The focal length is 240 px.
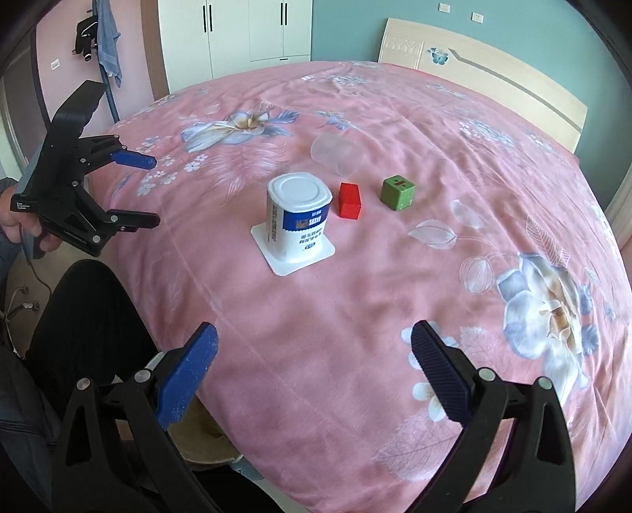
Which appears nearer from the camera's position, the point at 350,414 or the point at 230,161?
the point at 350,414

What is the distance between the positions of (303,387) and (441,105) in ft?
3.286

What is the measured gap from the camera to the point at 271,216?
0.602ft

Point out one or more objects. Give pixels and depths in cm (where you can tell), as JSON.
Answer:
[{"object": "red block", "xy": [350, 200], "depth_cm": 24.8}, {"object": "pink floral bed", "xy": [356, 316], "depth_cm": 18.0}, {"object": "green die", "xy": [397, 192], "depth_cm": 25.6}, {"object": "clear cup", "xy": [336, 154]}, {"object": "upturned yogurt cup", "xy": [297, 221], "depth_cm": 17.3}]

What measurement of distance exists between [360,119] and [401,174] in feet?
0.668

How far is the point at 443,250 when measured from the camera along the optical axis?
0.225m

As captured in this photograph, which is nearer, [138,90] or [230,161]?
[230,161]

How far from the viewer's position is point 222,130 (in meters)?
0.395

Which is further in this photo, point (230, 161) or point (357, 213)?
point (230, 161)

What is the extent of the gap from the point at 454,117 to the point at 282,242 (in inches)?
29.39

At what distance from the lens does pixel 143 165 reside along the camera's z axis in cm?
22.5

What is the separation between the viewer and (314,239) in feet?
0.658

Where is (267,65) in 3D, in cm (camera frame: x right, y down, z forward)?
(-43.8, -185.4, 174.5)

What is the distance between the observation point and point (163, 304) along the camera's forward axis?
0.199m

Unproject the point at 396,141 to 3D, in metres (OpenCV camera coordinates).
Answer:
(0.150, -0.210, 0.381)

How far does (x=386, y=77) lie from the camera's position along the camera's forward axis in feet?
3.133

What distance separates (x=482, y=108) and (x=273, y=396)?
1.440 m

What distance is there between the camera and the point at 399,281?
0.202m
